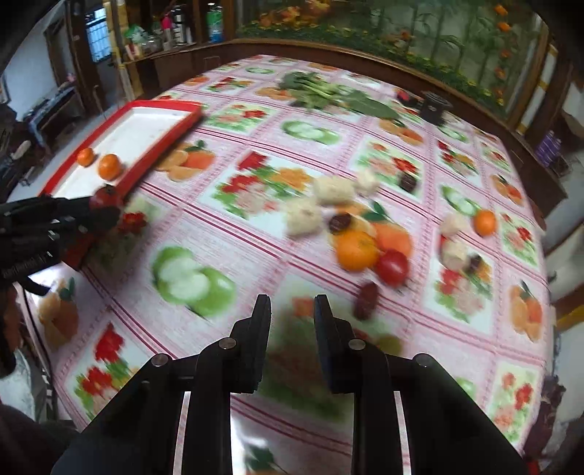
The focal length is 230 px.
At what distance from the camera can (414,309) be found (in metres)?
0.169

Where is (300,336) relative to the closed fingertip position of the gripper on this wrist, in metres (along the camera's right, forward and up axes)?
(0.006, 0.028, -0.032)

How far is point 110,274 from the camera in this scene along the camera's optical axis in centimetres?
16.8

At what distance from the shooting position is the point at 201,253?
0.187 metres

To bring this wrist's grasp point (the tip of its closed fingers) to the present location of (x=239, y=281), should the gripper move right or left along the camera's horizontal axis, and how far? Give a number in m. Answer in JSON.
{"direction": "left", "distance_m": 0.042}

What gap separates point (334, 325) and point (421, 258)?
15.3cm

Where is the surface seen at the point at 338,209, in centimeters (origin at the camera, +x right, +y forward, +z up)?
(4.8, 21.9, 3.4)

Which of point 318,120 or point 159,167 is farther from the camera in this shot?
point 318,120

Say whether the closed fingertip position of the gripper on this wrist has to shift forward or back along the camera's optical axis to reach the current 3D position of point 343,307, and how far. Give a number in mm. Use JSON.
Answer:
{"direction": "forward", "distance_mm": 41}

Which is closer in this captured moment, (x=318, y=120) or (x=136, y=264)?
(x=136, y=264)

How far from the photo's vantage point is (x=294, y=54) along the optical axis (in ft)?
3.069

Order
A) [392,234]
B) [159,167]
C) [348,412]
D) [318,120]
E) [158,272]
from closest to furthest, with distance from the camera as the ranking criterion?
[348,412] → [158,272] → [392,234] → [159,167] → [318,120]

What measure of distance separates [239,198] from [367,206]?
0.436 ft

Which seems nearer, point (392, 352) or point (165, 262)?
point (392, 352)

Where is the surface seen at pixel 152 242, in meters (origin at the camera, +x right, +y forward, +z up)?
(-0.134, 0.189, 0.001)

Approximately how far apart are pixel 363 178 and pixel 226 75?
1.547 ft

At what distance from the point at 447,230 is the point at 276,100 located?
346 millimetres

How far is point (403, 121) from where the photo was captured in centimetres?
34.3

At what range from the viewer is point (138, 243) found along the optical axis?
188mm

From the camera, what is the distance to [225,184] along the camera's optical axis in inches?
9.03

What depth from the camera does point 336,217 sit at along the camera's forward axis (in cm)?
19.7

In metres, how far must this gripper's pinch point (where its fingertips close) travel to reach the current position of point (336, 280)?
0.064

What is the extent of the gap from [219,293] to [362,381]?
136 millimetres

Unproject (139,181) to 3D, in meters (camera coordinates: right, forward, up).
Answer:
(-0.192, 0.232, 0.080)

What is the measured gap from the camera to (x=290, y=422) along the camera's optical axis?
12.1cm

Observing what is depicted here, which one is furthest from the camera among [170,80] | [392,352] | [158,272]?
[170,80]

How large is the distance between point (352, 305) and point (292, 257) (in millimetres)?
64
